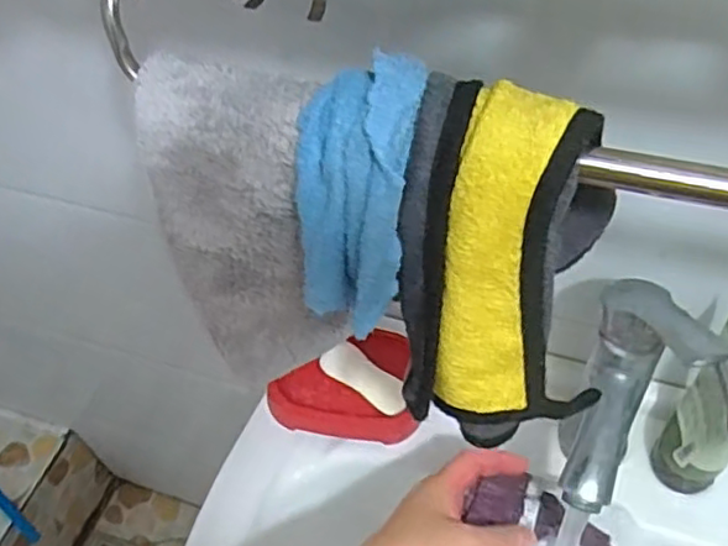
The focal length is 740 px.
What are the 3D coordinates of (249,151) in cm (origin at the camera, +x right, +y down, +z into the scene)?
(-5.0, -5.3, 32.1)

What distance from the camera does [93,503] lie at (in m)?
1.47

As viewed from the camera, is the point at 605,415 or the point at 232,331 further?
the point at 605,415

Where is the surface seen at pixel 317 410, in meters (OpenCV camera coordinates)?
(-0.039, 0.115, 0.623)

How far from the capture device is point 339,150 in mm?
291

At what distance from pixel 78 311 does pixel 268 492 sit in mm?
1017

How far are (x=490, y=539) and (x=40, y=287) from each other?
4.097ft

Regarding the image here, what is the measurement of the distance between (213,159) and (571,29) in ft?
0.67

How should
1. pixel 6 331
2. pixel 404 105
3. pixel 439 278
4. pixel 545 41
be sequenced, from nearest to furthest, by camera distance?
1. pixel 404 105
2. pixel 439 278
3. pixel 545 41
4. pixel 6 331

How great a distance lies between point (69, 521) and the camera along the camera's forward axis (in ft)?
4.63

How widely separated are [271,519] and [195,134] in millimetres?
369

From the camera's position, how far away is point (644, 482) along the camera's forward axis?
60.0cm

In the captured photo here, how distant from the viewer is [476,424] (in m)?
0.36

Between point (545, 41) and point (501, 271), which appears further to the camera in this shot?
point (545, 41)

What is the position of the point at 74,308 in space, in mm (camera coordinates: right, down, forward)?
(-576, 70, 1485)

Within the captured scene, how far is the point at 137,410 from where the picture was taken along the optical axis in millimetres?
1550

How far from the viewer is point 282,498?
23.57 inches

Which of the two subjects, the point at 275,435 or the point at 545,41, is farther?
the point at 275,435

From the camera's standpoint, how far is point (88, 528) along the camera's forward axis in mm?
1469

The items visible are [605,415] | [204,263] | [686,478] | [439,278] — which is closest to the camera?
[439,278]

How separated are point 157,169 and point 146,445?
135.3cm

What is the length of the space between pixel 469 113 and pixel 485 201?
34mm

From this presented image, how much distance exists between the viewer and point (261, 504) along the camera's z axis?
1.946 ft
